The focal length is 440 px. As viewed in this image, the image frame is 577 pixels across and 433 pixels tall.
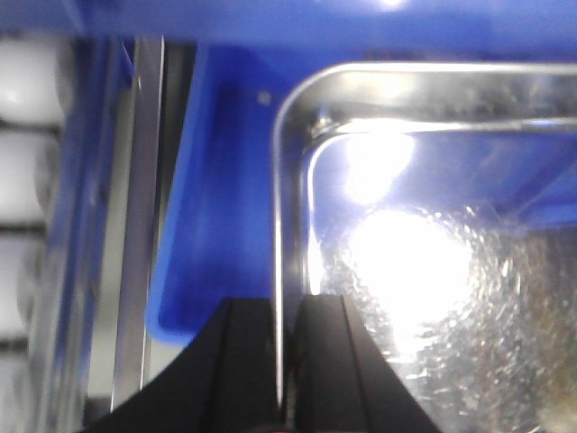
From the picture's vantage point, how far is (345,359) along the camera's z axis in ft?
0.281

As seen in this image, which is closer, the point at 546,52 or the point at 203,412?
the point at 203,412

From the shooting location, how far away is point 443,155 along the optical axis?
0.169 metres

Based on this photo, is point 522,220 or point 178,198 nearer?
point 522,220

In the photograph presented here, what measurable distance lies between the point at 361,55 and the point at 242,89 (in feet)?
2.078

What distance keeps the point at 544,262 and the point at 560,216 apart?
2.0cm

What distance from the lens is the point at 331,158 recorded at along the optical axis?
163 millimetres

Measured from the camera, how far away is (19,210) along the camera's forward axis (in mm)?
167

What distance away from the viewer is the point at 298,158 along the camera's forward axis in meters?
0.159

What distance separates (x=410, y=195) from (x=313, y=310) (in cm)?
8.2

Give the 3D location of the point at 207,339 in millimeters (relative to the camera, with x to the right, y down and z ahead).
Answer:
(-14, 29, 91)

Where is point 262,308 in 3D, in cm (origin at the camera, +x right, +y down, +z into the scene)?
(-0.4, 2.6, 10.6)

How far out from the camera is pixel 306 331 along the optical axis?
0.095 metres

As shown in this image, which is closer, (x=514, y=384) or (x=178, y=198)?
(x=514, y=384)

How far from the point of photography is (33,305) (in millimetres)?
167

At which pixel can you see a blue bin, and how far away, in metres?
(216, 225), 0.692 metres

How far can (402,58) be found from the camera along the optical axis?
179mm

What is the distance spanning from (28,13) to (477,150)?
0.162m
